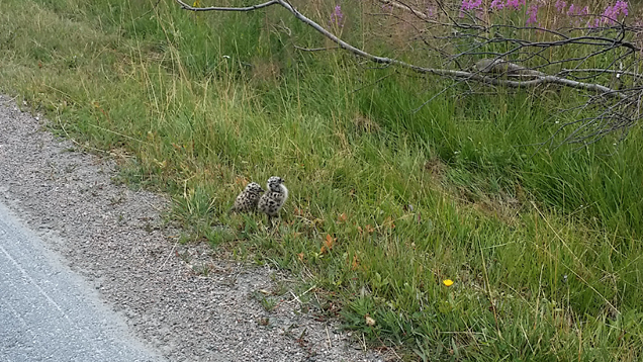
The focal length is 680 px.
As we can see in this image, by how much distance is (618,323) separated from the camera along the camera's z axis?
3.52 meters

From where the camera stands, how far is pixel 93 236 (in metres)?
4.39

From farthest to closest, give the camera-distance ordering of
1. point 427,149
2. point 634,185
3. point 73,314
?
point 427,149 > point 634,185 > point 73,314

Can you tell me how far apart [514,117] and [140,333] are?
3.62 meters

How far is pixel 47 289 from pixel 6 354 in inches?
23.6

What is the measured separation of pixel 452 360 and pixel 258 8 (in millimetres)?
4946

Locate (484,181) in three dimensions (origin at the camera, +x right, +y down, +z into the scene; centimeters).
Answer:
(124, 0, 523)

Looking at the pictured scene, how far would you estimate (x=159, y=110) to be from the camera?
20.2 ft

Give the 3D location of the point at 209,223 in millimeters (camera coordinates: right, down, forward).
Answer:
(-743, 286, 4506)

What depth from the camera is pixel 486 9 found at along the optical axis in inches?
265

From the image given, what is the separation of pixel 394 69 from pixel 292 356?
12.2 feet

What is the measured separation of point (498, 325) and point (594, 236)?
1.39 m

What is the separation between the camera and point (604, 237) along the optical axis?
4429mm

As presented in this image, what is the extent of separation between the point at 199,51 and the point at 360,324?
4.76 meters

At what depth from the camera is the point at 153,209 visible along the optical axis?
475cm

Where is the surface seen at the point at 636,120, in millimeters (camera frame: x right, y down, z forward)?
(2130, -407, 4697)

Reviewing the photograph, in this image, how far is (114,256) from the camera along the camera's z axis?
13.7 ft

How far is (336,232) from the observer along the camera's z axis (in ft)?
14.3

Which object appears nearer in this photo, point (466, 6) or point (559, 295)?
point (559, 295)

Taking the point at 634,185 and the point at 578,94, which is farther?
the point at 578,94

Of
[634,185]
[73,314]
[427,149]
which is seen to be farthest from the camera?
[427,149]

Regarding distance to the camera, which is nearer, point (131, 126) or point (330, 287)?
point (330, 287)

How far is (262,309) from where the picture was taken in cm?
369
